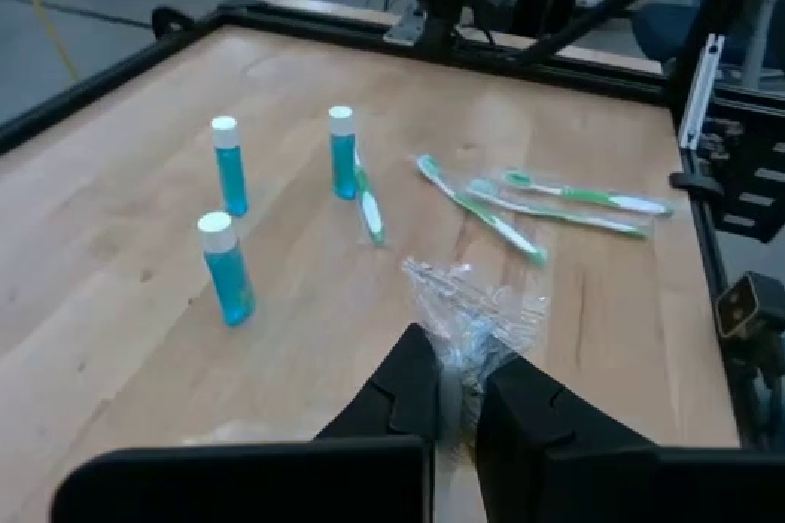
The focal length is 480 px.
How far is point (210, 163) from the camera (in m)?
0.53
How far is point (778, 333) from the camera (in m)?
0.36
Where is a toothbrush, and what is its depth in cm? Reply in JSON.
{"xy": [426, 164], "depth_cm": 52.9}
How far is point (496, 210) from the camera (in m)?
0.50
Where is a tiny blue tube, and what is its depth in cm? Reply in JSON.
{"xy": [228, 149], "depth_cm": 42.1}
